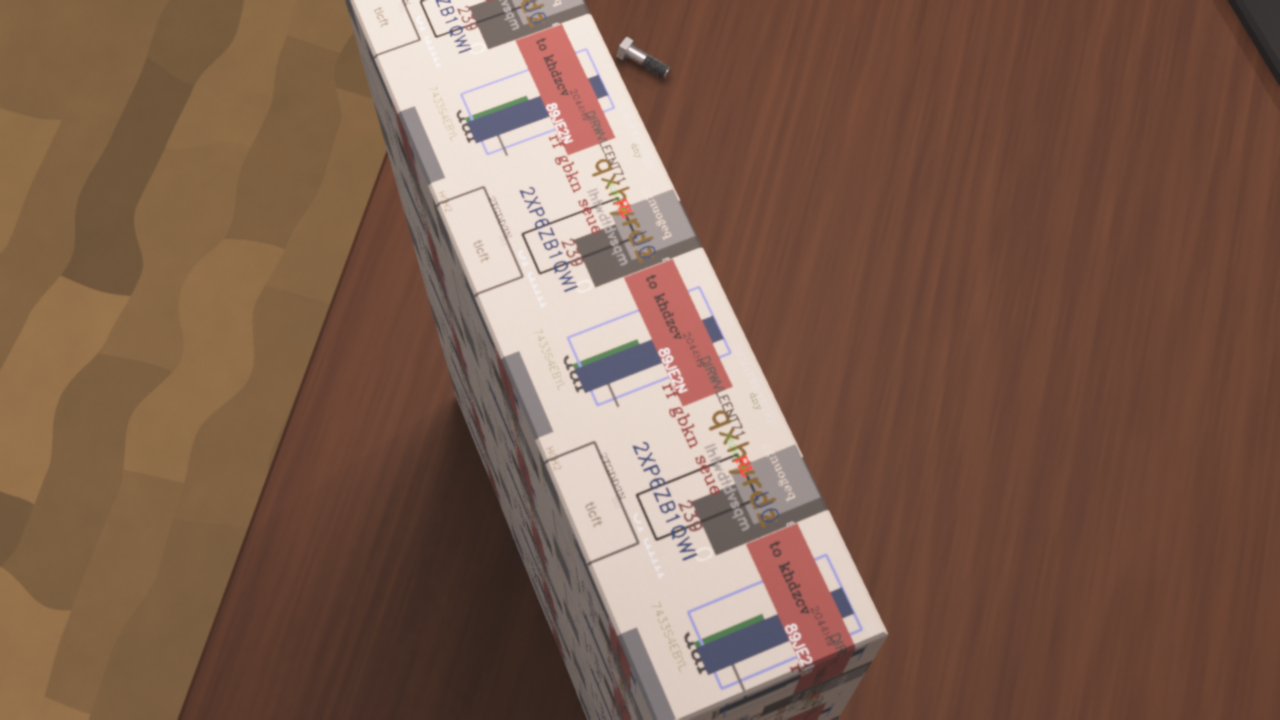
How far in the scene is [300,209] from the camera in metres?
1.44

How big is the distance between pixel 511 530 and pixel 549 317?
28.7 centimetres

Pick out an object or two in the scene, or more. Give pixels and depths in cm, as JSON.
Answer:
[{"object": "bolt", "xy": [642, 58], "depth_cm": 73.5}]

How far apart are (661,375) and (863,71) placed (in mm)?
399

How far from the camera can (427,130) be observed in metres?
0.40

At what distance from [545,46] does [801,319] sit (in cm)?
31.2

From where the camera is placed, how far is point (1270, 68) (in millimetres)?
739

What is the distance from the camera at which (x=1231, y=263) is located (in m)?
0.71

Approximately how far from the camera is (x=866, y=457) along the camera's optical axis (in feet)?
2.22

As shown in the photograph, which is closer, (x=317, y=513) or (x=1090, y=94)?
(x=317, y=513)

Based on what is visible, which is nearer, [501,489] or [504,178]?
[504,178]

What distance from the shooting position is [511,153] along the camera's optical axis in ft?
1.29

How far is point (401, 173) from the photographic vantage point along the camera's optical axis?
47.3cm

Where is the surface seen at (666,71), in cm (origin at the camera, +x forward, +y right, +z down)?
(73.3, 1.1, -12.2)

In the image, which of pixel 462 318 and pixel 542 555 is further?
pixel 542 555

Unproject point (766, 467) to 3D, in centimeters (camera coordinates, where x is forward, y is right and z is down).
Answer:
(36.6, 2.7, 2.3)

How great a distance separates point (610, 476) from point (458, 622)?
30.3cm

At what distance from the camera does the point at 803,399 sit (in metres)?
0.69
